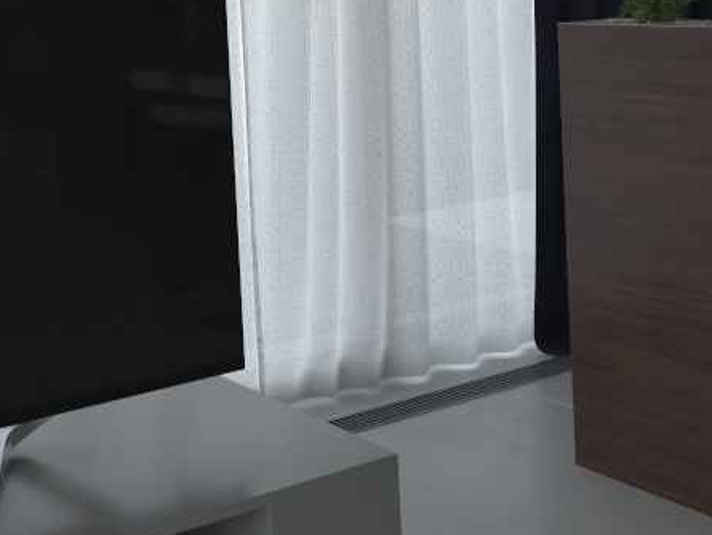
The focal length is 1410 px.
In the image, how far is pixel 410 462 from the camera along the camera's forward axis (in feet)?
10.7

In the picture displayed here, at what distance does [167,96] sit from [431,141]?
6.72 feet

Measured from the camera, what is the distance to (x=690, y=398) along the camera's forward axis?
9.47 ft

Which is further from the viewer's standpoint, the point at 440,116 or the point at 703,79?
the point at 440,116

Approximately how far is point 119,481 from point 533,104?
2.35 m

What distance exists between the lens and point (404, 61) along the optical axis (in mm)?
3676

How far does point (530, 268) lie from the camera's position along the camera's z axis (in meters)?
4.04

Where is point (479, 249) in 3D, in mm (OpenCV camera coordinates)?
(341, -53, 3956)

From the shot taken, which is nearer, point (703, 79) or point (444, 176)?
point (703, 79)

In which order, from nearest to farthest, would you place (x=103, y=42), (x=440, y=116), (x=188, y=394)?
(x=103, y=42) < (x=188, y=394) < (x=440, y=116)

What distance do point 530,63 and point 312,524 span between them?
2.32 m

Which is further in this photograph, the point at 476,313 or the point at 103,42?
the point at 476,313

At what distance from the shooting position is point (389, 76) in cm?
368

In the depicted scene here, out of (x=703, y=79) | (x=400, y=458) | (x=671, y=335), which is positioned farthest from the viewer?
(x=400, y=458)

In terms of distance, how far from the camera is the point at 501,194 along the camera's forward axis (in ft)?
12.9

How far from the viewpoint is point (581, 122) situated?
2.99 m

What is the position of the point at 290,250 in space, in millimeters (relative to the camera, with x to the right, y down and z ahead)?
(-162, -44, 3549)

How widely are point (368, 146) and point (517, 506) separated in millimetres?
1052

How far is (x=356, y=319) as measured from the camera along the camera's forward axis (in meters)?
3.73

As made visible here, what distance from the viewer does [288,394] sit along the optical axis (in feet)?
11.9

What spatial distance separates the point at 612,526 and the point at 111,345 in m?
1.39

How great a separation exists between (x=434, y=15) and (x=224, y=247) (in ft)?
6.49

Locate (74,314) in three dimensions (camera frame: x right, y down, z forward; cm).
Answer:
(-35, 6, 179)
